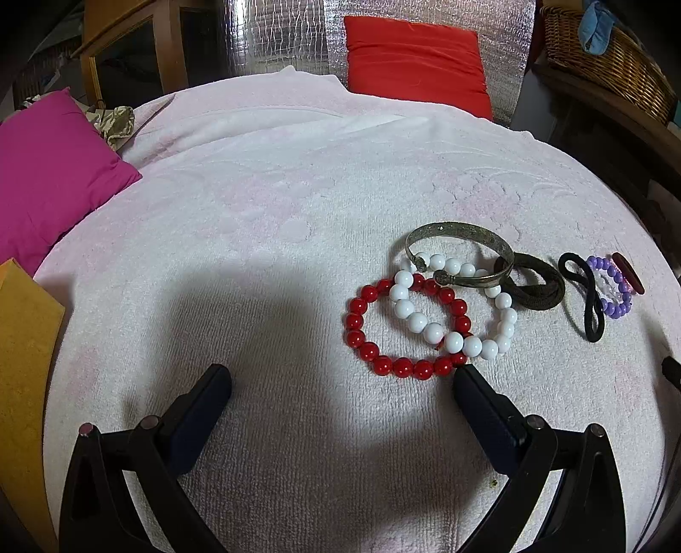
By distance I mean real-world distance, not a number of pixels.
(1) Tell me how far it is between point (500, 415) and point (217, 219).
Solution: The real-world distance between point (500, 415) and point (217, 219) is approximately 7.8 in.
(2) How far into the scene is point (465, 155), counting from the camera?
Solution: The distance from the camera to point (465, 155) comes out to 9.6 in.
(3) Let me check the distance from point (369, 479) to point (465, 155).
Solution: The distance of point (369, 479) from point (465, 155) is about 12.1 in.
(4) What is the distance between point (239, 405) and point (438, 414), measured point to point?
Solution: The vector from point (239, 405) to point (438, 414) has a length of 3.3 in.
